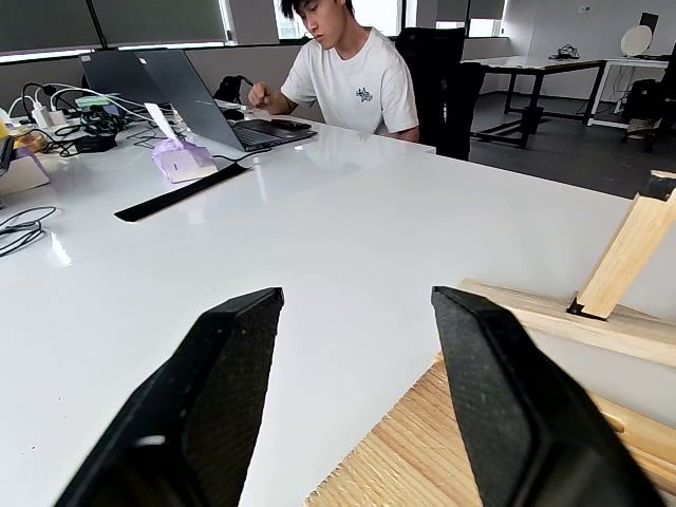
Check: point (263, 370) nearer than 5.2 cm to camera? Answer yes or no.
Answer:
No.
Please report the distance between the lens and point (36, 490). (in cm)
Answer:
20.6 cm.
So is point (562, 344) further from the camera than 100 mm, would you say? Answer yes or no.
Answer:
Yes.
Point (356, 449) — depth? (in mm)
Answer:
195 mm.
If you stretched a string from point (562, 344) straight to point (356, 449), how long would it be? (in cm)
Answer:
20.7 cm.
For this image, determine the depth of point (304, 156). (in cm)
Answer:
79.6 cm.
